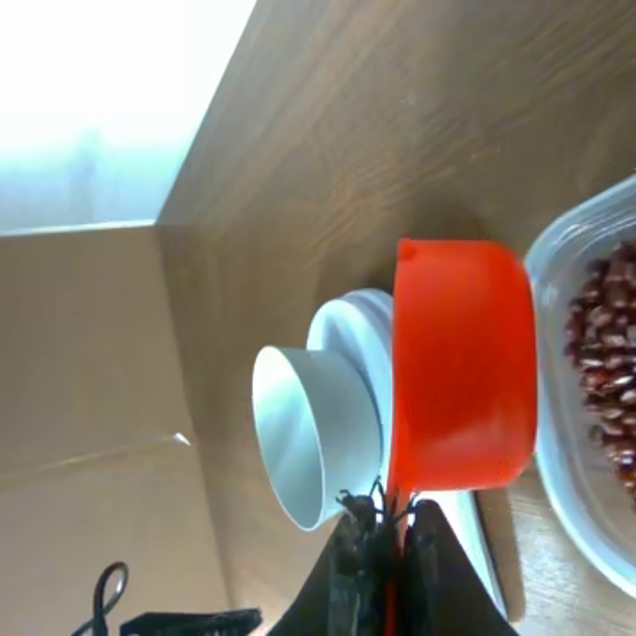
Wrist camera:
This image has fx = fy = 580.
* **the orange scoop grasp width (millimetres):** 26
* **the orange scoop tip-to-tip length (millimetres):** 47
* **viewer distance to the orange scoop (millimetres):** 106
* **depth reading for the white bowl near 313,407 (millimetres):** 325
